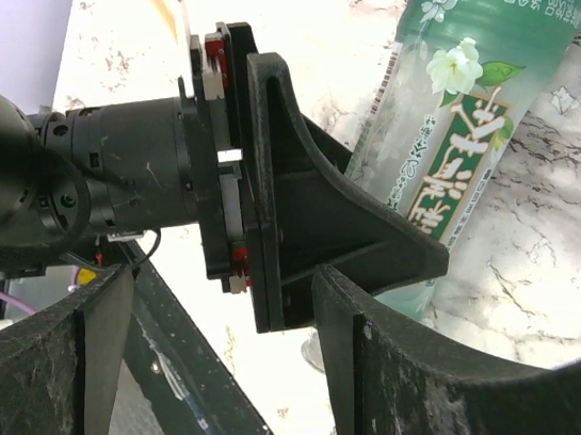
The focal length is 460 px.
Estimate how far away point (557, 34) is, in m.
0.154
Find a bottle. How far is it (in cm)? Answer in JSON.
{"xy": [493, 12], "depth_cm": 15.2}
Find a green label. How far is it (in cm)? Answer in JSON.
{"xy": [478, 121], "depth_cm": 16.4}
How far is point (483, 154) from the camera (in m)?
0.170
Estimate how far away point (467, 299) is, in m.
0.231
